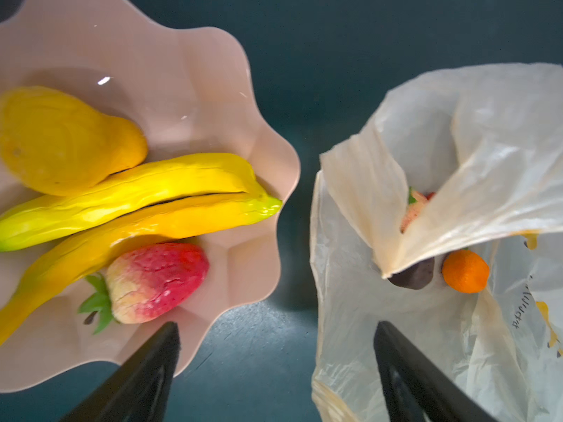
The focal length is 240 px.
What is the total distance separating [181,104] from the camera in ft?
0.659

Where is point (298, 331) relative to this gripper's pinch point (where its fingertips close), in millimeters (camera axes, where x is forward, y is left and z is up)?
(192, -22, -87)

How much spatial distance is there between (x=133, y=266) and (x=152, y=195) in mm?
51

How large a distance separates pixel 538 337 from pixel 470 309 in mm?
84

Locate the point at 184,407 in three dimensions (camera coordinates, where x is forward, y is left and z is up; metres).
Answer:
(0.246, 0.101, -0.191)

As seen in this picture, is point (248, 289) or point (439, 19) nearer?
point (248, 289)

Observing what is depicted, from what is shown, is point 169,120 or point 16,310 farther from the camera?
point 169,120

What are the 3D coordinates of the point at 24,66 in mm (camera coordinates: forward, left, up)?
(146, 165, 87)

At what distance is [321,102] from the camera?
271 millimetres

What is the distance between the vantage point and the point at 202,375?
0.250 metres

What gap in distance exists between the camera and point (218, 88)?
19.1 cm

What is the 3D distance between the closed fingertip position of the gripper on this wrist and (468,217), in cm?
10.1

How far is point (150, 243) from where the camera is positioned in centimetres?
18.9

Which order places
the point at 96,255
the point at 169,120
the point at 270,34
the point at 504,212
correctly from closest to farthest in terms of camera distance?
1. the point at 504,212
2. the point at 96,255
3. the point at 169,120
4. the point at 270,34

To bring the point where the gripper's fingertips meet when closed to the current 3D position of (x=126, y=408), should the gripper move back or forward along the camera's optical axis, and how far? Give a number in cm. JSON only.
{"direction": "back", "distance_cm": 3.0}

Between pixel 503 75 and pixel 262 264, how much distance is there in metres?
0.192

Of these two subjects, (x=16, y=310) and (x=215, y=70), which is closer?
(x=16, y=310)

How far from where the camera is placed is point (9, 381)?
0.461 feet

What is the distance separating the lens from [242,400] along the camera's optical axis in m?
0.270

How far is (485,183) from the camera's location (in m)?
0.110

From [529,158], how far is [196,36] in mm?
204

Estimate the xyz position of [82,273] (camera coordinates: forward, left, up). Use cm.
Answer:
(16.8, 14.4, -4.2)

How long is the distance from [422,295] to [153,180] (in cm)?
37.9

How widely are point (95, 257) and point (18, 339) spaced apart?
60 mm

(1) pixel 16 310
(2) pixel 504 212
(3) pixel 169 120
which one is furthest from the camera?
(3) pixel 169 120

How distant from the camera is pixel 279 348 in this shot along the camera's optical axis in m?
0.280

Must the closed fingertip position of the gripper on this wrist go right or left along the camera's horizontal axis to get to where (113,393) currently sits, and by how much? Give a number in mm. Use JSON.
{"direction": "left", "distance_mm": 43}
